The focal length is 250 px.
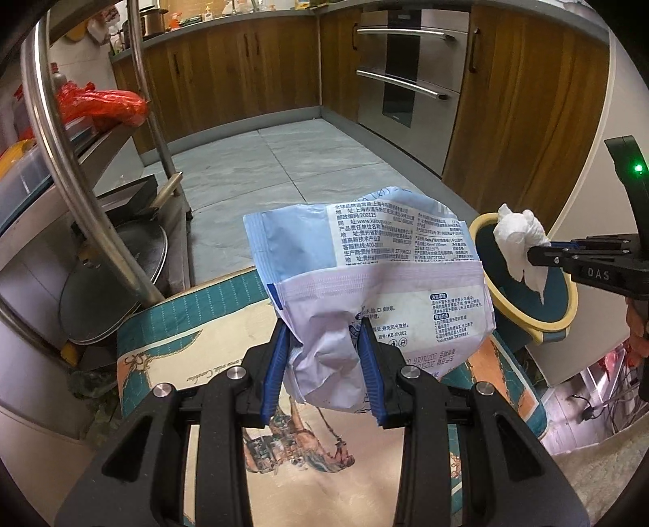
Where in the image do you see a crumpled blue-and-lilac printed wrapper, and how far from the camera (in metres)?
(365, 279), 0.116 metres

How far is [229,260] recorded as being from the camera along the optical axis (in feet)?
2.260

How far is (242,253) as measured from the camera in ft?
2.315

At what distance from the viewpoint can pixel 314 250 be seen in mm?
113

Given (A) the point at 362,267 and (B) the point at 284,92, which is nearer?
(A) the point at 362,267

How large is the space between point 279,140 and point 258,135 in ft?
0.647

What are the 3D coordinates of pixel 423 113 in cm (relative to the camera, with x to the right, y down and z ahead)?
(35.8, -53.7, 70.7)

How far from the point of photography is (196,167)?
110.2 centimetres

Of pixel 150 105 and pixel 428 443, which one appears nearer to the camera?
pixel 428 443

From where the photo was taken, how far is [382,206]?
0.126 meters

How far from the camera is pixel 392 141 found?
3.079ft

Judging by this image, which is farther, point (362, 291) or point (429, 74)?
point (429, 74)

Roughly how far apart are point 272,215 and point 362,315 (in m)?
0.065

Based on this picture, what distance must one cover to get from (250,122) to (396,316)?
158.9 cm

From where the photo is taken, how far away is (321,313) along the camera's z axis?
4.22 inches

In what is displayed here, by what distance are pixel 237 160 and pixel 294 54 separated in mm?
785

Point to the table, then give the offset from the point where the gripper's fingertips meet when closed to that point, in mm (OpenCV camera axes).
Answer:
(170, 365), offset (-195, 94, 133)

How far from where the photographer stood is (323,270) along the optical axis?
0.358 ft

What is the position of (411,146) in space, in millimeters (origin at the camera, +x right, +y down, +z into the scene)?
(349, -464, 847)
